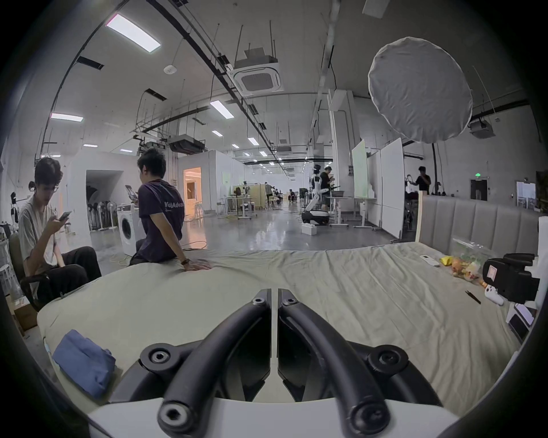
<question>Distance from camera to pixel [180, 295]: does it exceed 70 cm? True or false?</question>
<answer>false</answer>
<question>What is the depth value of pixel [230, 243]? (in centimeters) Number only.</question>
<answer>300</answer>
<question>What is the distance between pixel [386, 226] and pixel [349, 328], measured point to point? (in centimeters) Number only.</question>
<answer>323</answer>
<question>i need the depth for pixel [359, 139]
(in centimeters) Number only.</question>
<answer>513</answer>
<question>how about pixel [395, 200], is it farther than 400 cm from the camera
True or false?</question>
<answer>false</answer>
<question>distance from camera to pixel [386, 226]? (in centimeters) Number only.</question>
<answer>282</answer>
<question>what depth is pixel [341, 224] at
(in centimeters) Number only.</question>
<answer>376</answer>
